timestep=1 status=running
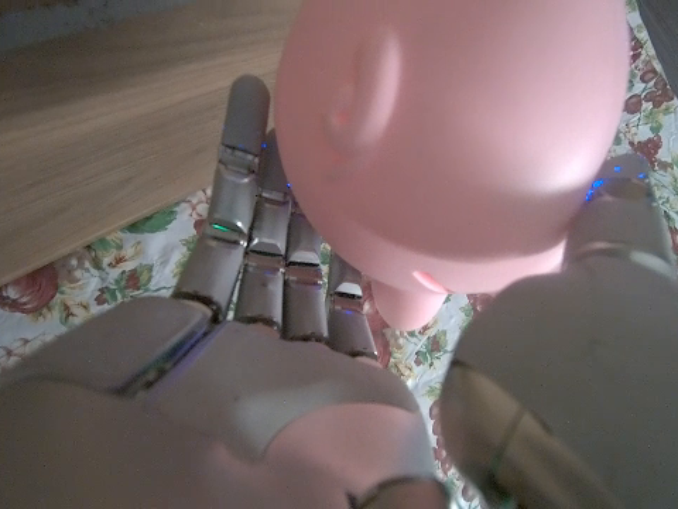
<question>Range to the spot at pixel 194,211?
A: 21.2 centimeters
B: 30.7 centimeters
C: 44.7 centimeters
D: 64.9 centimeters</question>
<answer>C</answer>
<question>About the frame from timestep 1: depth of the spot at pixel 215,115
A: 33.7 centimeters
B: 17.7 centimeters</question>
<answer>A</answer>
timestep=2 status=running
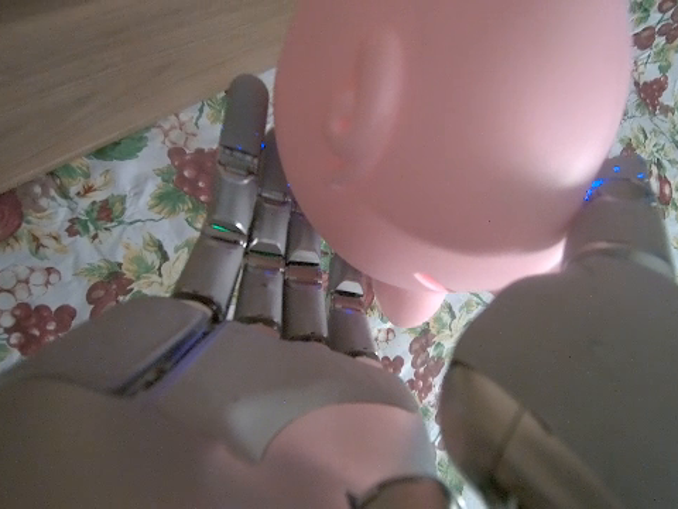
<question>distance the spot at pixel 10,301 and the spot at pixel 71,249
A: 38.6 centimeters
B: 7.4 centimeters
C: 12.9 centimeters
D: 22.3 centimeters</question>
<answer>B</answer>
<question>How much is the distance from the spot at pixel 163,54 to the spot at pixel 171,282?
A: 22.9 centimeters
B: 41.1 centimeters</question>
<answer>A</answer>
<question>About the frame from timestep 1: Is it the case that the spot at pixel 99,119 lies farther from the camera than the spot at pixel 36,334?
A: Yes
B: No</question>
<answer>B</answer>
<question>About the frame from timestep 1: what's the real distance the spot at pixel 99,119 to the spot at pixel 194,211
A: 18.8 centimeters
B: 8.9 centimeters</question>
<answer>A</answer>
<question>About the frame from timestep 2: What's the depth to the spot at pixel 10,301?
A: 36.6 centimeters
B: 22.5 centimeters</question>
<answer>A</answer>
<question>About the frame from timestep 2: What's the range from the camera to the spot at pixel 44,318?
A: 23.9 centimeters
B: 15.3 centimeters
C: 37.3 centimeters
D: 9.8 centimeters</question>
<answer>C</answer>
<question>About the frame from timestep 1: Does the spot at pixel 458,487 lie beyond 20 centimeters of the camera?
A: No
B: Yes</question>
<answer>B</answer>
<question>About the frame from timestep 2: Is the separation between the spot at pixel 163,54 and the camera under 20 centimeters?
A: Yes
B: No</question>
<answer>B</answer>
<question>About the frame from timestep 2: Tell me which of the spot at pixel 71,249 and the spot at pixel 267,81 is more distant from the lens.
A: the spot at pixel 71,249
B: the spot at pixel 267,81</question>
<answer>B</answer>
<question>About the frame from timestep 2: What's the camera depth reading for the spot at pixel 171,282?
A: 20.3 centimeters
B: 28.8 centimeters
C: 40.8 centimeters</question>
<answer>C</answer>
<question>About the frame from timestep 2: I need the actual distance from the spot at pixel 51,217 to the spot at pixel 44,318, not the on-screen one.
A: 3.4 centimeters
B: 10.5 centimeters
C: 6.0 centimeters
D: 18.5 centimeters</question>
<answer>B</answer>
